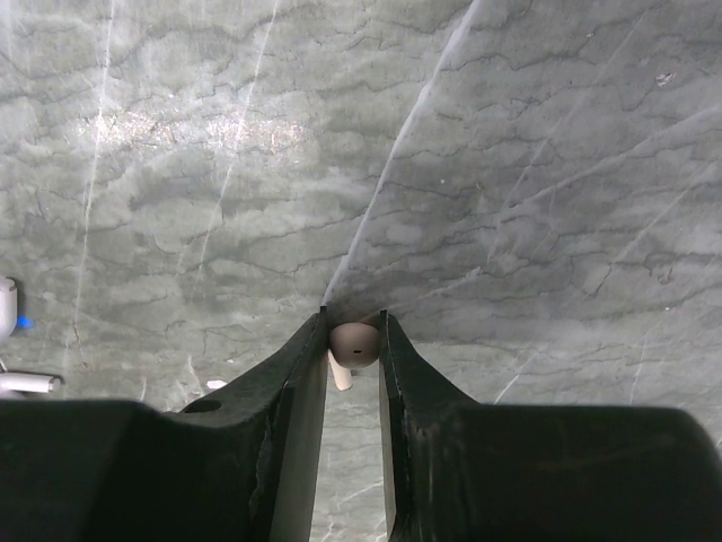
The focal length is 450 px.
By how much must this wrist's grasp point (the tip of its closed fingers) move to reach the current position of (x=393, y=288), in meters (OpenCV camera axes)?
(0.013, -0.012, -0.007)

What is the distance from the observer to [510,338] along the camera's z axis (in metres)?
0.15

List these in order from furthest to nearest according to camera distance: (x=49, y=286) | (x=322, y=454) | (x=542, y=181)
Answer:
(x=49, y=286)
(x=542, y=181)
(x=322, y=454)

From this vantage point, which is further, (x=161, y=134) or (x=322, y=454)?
(x=161, y=134)

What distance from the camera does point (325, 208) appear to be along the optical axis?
0.13 meters

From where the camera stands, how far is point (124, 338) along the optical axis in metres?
0.16

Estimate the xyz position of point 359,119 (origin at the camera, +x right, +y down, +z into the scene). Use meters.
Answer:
(-0.003, -0.038, 0.113)

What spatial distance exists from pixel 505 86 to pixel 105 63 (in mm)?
98

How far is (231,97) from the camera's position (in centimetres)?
11.1

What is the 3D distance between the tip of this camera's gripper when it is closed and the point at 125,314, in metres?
0.08

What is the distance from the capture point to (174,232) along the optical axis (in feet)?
0.44

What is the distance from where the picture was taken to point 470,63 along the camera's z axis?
0.10 meters

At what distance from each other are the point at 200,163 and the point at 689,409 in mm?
193

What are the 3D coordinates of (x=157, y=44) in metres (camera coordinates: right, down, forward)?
(-0.051, -0.053, 0.105)

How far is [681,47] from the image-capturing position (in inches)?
3.94

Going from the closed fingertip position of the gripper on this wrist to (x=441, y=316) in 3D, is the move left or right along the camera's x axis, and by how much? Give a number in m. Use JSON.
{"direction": "right", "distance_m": 0.029}

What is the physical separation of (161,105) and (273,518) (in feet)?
0.34

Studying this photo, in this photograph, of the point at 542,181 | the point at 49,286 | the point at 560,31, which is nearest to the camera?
the point at 560,31

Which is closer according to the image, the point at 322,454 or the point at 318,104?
the point at 322,454

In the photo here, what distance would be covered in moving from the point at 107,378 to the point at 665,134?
20.4cm

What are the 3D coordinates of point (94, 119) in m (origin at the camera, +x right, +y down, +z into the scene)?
(-0.073, -0.039, 0.116)

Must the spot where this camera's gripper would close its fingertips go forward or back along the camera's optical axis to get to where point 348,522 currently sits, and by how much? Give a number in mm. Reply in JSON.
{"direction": "forward", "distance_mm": 29}

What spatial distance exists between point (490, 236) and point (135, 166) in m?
0.10

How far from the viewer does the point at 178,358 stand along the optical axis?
16.5 cm

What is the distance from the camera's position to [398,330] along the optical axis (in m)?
0.13

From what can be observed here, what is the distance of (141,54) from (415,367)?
99mm

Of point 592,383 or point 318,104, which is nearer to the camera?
point 318,104
